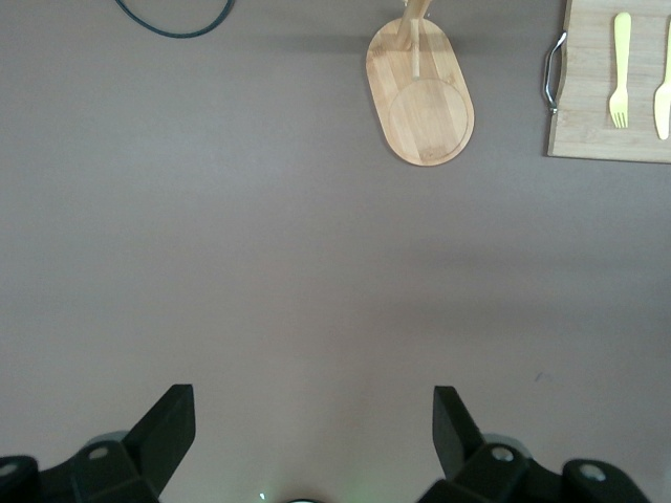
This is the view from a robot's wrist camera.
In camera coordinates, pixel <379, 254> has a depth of 65 centimetres.
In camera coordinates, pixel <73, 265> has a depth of 66 centimetres.
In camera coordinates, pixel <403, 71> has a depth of 60 centimetres.
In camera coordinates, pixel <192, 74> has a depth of 62 centimetres.
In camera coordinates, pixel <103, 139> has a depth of 63 centimetres.
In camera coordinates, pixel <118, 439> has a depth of 11 centimetres.
